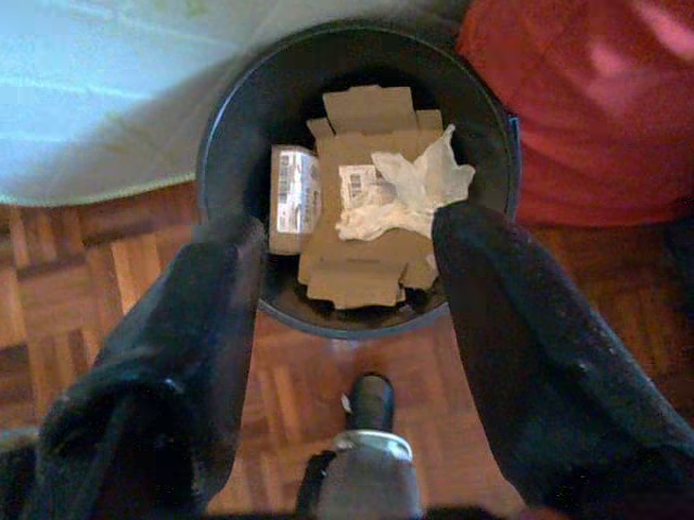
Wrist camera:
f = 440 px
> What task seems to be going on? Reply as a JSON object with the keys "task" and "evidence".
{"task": "possibly putting waste into a bin or taking something out of it", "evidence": "the open gripper fingers are over a round container that holds discarded-looking packaging"}
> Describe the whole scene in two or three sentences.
The camera looks down between two dark gripper fingers into a round black container holding flattened brown cardboard and some crumpled whitish paper or tissue. The container stands on a brown wood-block floor, with a pale quilted-looking surface at the upper left and a bulky red item at the upper right. A dark shoe tip or similar black rounded object with a grey part behind it shows at the bottom.
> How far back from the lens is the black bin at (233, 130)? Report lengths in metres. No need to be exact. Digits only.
0.43
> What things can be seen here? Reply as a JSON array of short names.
["black round bin", "brown cardboard", "crumpled whitish paper or tissue", "white printed labels", "wood parquet floor", "red bulky item", "pale fabric-like surface", "dark gripper fingers", "black rounded object with a grey part"]
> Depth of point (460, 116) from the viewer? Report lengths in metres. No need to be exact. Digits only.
0.43
